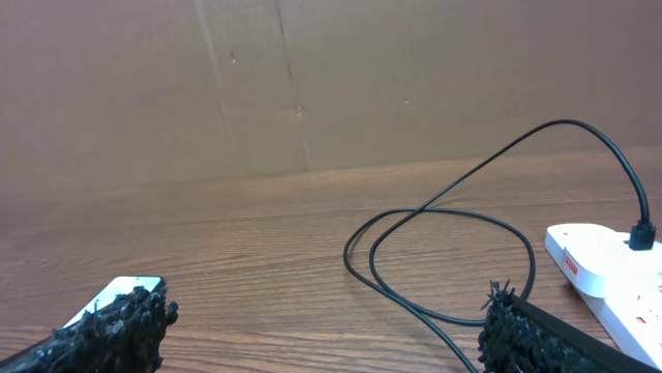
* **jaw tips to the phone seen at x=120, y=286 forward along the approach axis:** 25 centimeters
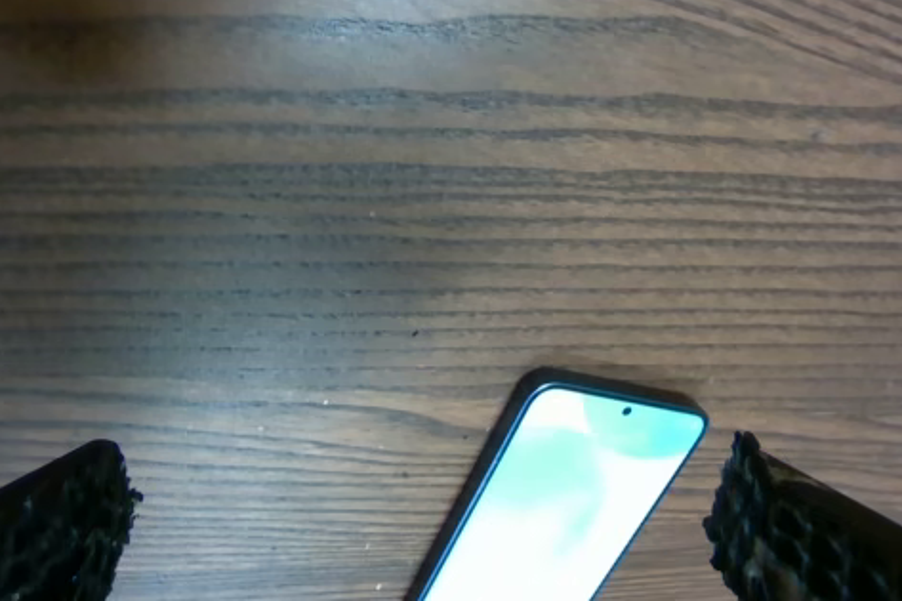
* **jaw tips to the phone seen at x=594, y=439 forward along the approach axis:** 9 centimeters
